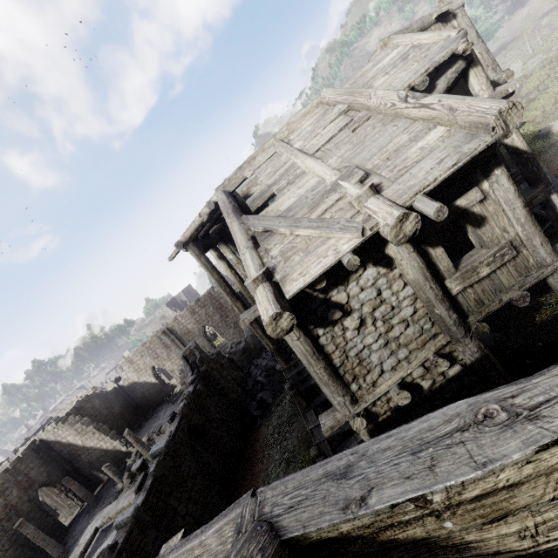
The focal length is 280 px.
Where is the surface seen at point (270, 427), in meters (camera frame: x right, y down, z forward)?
(-0.43, 7.71, 14.47)

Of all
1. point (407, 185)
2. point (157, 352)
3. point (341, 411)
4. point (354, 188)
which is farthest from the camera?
point (157, 352)

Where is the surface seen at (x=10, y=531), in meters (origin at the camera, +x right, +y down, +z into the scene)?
(-19.10, 17.98, 19.88)

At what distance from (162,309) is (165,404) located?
32.4 meters

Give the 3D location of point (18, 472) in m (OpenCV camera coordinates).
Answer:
(-20.64, 15.38, 22.12)

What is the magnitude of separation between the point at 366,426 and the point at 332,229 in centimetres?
407

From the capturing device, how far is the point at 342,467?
6.01 feet

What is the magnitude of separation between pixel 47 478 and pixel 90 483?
348cm

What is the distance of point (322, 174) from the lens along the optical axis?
21.0 feet

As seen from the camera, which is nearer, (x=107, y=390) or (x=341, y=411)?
(x=341, y=411)

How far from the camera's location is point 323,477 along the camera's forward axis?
187 centimetres

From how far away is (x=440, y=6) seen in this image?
852cm

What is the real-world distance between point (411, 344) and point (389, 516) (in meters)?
4.55

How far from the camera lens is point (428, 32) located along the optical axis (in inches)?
290

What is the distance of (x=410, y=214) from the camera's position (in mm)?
4301

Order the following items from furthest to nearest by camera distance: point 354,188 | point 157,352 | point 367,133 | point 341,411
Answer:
point 157,352 → point 367,133 → point 341,411 → point 354,188

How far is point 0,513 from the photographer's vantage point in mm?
20000

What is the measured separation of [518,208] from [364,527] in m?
5.95

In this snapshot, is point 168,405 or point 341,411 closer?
point 341,411

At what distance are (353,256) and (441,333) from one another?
2638mm

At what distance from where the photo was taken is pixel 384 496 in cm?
153

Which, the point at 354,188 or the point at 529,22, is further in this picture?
the point at 529,22

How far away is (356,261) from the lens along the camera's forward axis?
463cm
